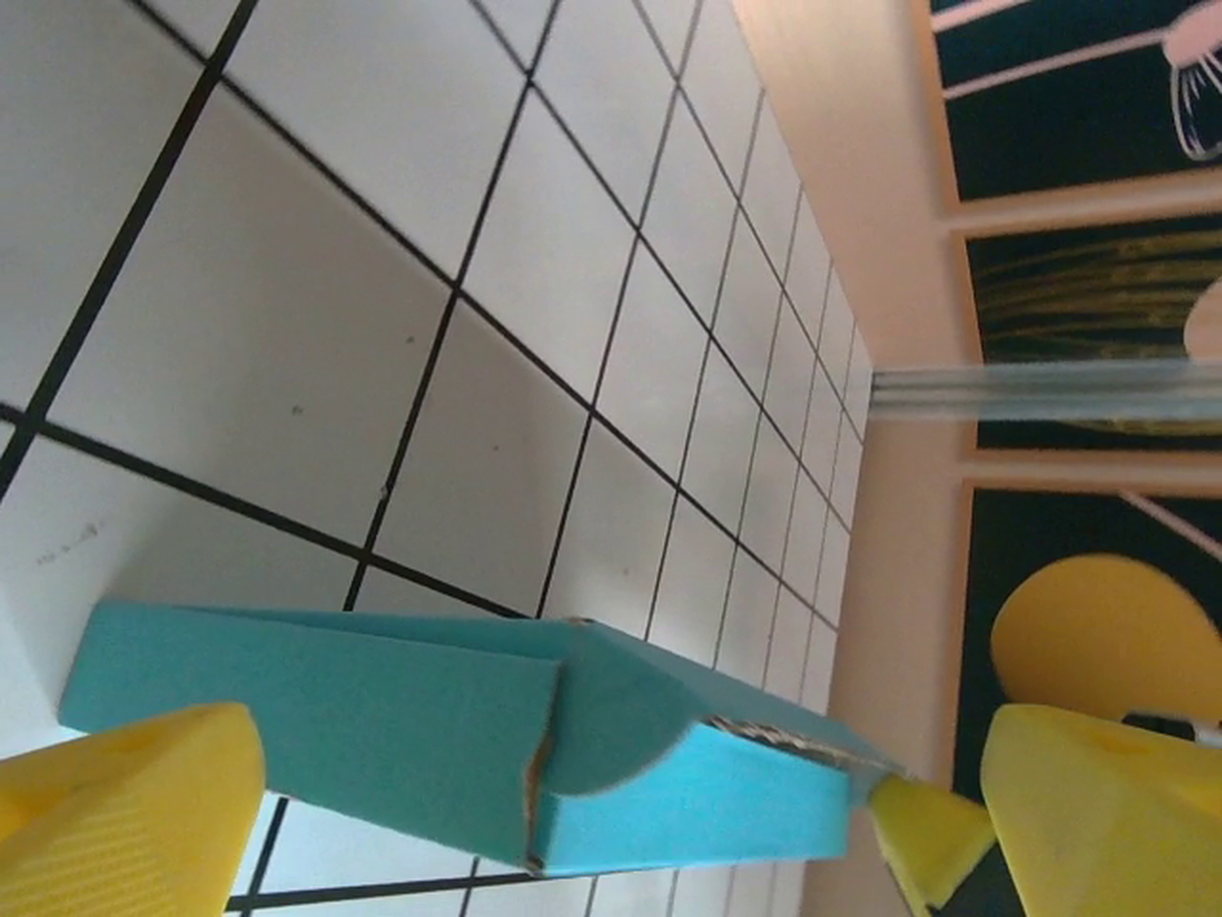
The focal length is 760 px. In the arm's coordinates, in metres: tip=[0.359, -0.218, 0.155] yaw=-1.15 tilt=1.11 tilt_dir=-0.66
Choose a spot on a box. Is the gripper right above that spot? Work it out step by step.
Box: at (461, 734)
Going straight down, the gripper lands at: (47, 609)
Gap right in the image ≈ 0.007 m
Gap up in the image ≈ -0.009 m
Image right, in the arm's axes = (cos(yaw), sin(yaw)) = (cos(-1.15), sin(-1.15)) = (0.408, -0.913)
Image up, in the arm's axes = (-sin(yaw), cos(yaw)) = (0.913, 0.408)
Move = gap right · image right + gap up · image up = 0.007 · (0.408, -0.913) + (-0.009) · (0.913, 0.408) = (-0.005, -0.010) m
Goal = tip + move = (0.359, -0.218) + (-0.005, -0.010) = (0.354, -0.228) m
Length of the move = √((-0.005)² + (-0.010)²) = 0.011 m
Lined up (within 0.02 m)? 0.011 < 0.02, so yes
